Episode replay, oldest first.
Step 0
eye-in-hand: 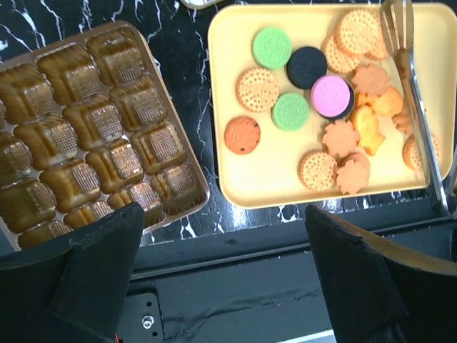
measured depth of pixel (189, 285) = 337 millimeters
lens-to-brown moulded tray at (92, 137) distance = 279 millimeters
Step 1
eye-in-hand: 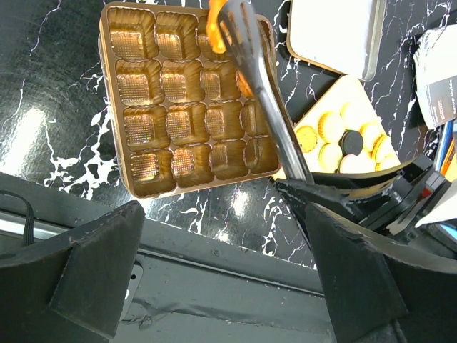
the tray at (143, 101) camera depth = 303 millimeters
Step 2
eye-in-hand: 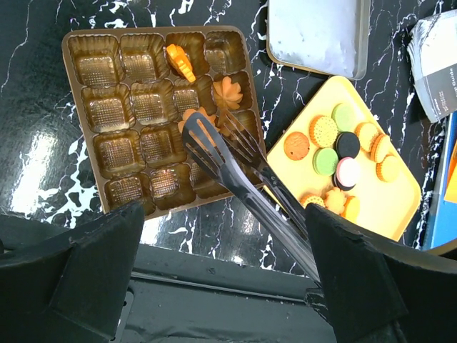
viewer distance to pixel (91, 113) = 285 millimeters
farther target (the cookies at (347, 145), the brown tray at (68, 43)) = The cookies
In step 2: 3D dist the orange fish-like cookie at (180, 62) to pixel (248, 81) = 80 millimeters
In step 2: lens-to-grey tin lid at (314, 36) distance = 410 millimeters
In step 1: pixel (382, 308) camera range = 79 millimeters
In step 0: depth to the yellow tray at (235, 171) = 325 millimeters
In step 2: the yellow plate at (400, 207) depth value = 509 millimeters
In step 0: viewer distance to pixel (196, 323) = 342 millimeters
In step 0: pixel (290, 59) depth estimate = 307 millimeters
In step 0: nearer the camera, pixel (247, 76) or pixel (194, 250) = Pixel (247, 76)
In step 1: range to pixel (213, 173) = 311 millimeters
